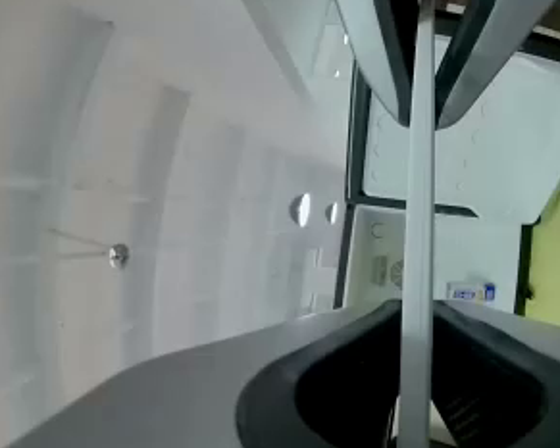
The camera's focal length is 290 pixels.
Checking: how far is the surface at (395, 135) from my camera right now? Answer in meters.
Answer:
0.482 m
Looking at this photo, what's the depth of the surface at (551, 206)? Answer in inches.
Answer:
18.2 in
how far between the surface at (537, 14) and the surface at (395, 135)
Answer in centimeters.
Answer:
44.2 cm
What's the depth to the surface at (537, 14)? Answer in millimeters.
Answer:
61 mm
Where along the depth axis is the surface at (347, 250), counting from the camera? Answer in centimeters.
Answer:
67.4 cm
